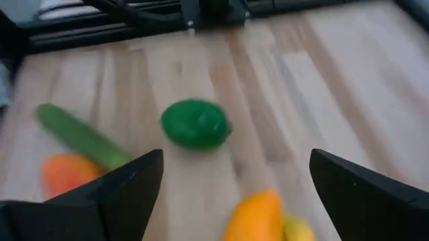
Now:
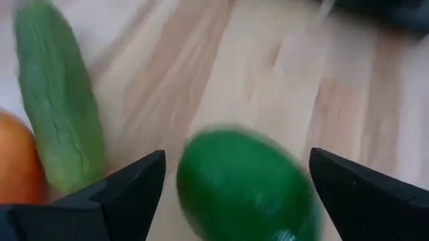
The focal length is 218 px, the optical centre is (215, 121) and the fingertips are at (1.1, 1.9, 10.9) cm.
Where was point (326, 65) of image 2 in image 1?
[208, 59]
